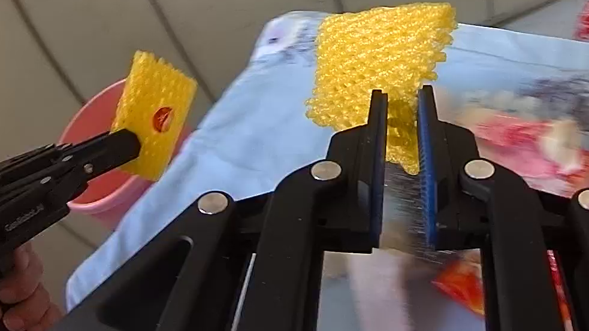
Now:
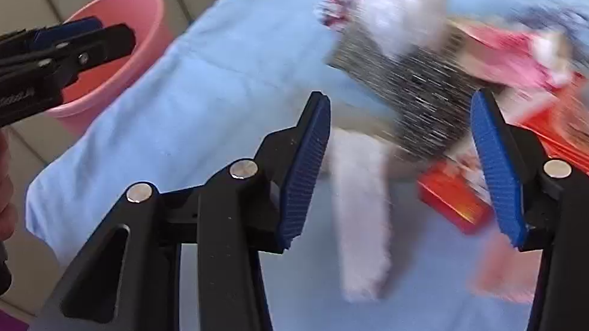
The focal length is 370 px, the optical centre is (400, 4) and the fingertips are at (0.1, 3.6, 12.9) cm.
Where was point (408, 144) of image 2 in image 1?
[422, 250]
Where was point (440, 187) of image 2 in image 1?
[456, 284]
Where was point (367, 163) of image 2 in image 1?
[383, 275]
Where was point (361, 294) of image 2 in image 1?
out of view
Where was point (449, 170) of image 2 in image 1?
[462, 269]
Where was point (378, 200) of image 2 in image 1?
[398, 304]
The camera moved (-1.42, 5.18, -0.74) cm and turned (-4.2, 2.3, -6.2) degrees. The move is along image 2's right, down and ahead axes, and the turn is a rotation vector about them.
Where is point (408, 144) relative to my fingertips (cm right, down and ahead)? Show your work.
Match in image 1: (422, 250)
Lens distortion: too large to triangulate
Depth ≈ 19.4 cm
Right of the camera ≈ 0.5 cm
Down from the camera ≈ 7.8 cm
Offset = (right, down, depth) − fingertips = (0.5, 7.8, 19.4) − (0.1, 3.6, 12.9) = (0.4, 4.2, 6.5) cm
Between the fingers? no
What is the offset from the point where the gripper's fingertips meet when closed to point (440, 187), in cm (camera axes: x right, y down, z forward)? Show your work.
Match in image 1: (456, 284)
Lens distortion: too large to triangulate
Depth ≈ 18.6 cm
Right of the camera ≈ 2.2 cm
Down from the camera ≈ 10.1 cm
Offset = (right, down, depth) − fingertips = (2.2, 10.1, 18.6) − (0.1, 3.6, 12.9) = (2.1, 6.5, 5.7) cm
Between the fingers? no
